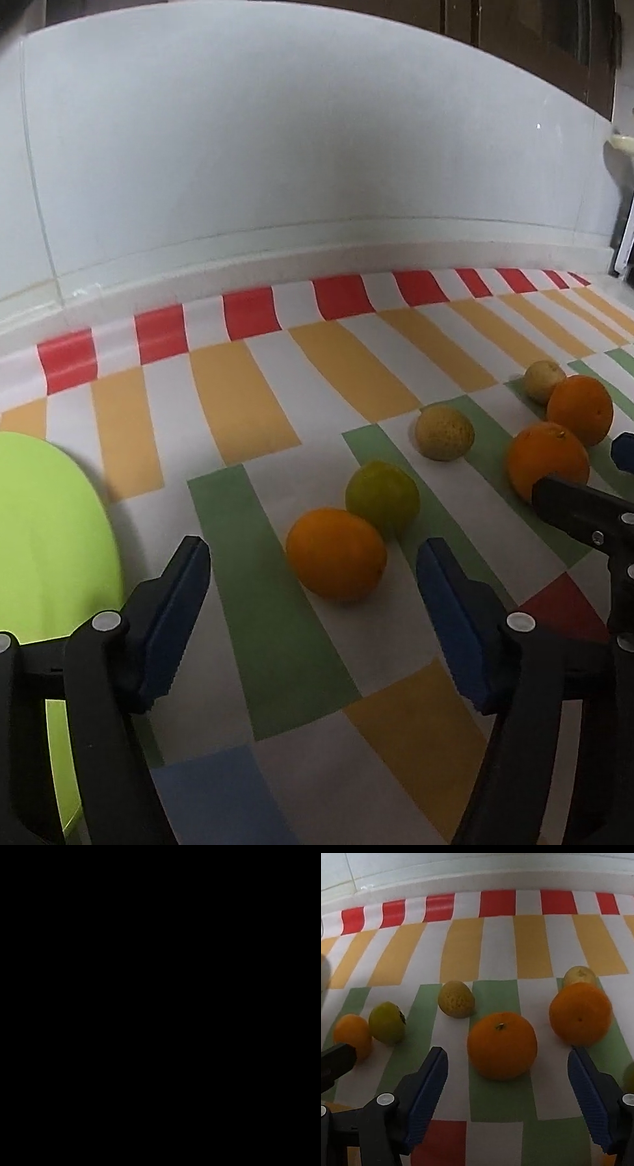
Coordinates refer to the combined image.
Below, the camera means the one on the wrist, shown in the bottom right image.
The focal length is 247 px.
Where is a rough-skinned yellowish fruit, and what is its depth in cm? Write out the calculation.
Pixel: (456, 999)
Opposite edges: (437, 999), (474, 999)
Apparent span = 474 - 437 = 37 px
Actual span ~ 2.7 cm
Distance from the camera = focal length * actual span / apparent span = 247 * 2.7 / 37 = 18.0 cm
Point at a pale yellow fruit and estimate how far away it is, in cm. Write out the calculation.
Pixel: (579, 974)
Opposite edges: (563, 977), (598, 978)
Apparent span = sqrt((598 - 563)**2 + (978 - 977)**2) = 35 px
Actual span ~ 2.6 cm
Distance from the camera = focal length * actual span / apparent span = 247 * 2.6 / 35 = 18.3 cm
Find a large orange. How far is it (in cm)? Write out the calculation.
Pixel: (502, 1046)
Opposite edges: (467, 1052), (537, 1041)
Apparent span = sqrt((537 - 467)**2 + (1052 - 1041)**2) = 71 px
Actual span ~ 4.0 cm
Distance from the camera = focal length * actual span / apparent span = 247 * 4.0 / 71 = 13.9 cm
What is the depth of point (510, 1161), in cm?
10.6
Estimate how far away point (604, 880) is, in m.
0.287
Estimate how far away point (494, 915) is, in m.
0.283
